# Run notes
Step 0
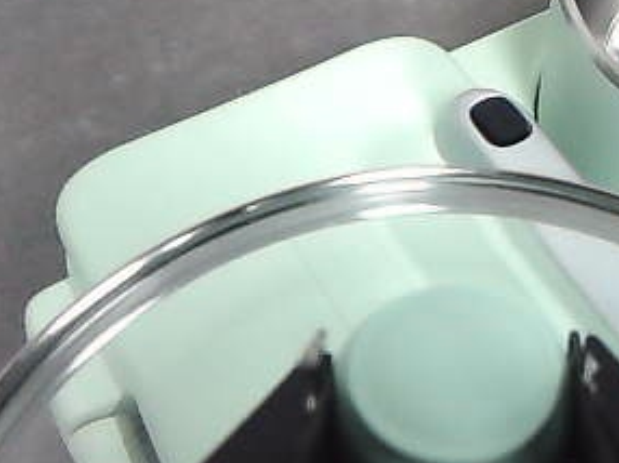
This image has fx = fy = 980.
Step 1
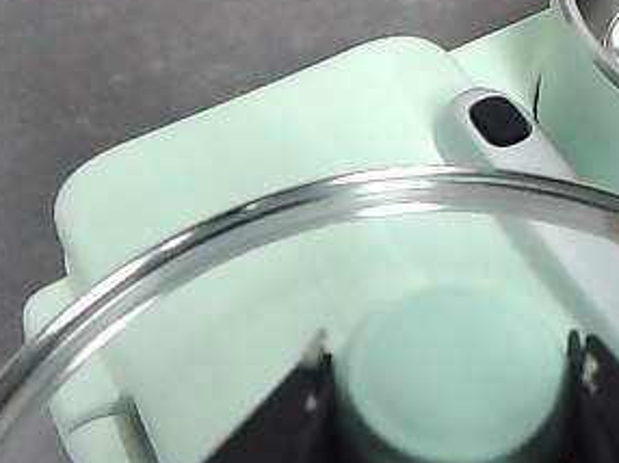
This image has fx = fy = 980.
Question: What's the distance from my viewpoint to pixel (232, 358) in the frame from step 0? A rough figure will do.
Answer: About 331 mm.

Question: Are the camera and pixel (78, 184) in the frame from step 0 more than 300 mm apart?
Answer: Yes.

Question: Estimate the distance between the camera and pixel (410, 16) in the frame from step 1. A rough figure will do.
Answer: About 521 mm.

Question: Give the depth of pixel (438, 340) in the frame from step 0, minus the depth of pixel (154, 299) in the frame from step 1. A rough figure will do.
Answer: -67 mm.

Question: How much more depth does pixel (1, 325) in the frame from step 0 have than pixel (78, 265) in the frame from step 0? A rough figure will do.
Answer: About 84 mm.

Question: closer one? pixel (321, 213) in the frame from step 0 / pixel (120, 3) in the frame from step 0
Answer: Pixel (321, 213) in the frame from step 0.

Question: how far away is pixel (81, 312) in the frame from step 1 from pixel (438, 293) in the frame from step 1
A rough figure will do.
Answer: About 80 mm.

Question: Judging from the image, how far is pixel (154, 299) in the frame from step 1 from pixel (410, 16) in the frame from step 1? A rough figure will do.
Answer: About 369 mm.

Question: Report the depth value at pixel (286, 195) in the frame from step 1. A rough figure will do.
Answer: About 192 mm.

